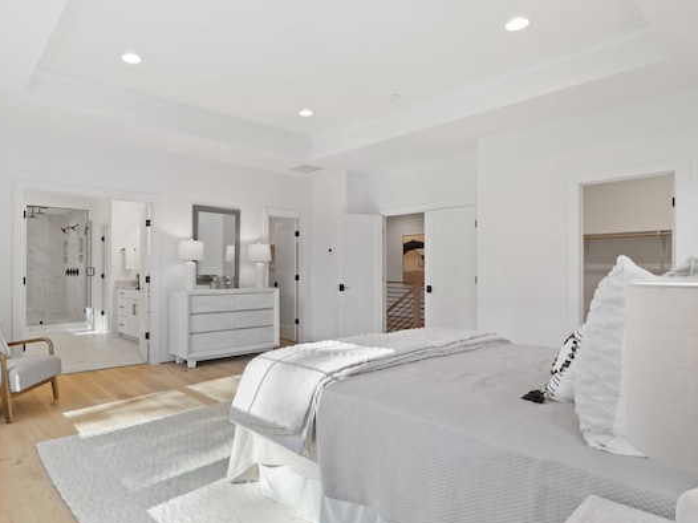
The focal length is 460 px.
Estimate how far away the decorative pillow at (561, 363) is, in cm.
163.9
